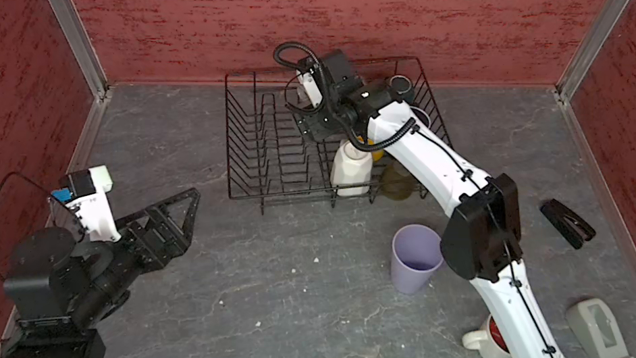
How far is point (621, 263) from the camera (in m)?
0.948
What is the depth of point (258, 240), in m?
0.965
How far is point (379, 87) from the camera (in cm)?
73.2
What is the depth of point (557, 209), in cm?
100.5
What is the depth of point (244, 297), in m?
0.895
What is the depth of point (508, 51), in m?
1.199
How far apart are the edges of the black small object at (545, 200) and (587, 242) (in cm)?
10.8
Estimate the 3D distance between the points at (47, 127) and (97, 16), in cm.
27.4
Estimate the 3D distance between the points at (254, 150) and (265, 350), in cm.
41.6
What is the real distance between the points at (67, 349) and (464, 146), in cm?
93.5
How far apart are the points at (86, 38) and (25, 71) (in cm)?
22.4
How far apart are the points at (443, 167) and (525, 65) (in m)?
0.713
